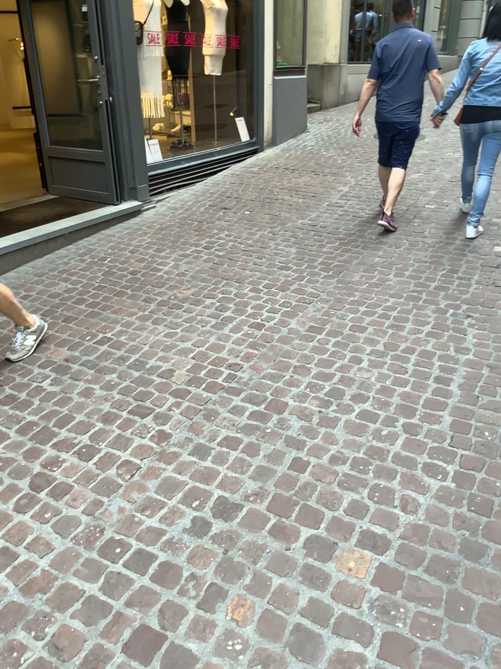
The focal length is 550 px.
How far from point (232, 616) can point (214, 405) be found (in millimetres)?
1084

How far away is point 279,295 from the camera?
3.61m

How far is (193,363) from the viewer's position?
2941 millimetres

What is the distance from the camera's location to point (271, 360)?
115 inches

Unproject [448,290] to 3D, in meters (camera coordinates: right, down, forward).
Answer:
(1.28, -0.24, 3.56)

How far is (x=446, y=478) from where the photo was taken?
2.11 meters

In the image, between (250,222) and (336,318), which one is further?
(250,222)

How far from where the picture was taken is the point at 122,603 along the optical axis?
1.71 meters

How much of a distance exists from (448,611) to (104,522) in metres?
1.19

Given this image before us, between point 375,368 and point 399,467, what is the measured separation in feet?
2.36

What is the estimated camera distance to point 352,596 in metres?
1.70

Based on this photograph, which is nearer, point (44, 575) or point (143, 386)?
point (44, 575)

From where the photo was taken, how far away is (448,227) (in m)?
4.63

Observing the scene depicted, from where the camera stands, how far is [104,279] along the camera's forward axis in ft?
12.9

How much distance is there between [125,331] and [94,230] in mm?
1929

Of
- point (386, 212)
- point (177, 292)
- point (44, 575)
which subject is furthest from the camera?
point (386, 212)

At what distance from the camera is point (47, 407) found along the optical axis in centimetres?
263

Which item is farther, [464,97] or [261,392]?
[464,97]

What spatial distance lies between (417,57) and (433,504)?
11.7 feet

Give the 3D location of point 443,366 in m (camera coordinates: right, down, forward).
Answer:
(0.98, 0.20, 2.80)

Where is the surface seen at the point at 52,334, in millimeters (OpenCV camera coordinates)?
(-1160, 43, 3258)

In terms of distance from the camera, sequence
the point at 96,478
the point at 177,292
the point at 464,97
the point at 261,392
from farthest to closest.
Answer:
1. the point at 464,97
2. the point at 177,292
3. the point at 261,392
4. the point at 96,478

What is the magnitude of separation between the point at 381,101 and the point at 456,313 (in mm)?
2064
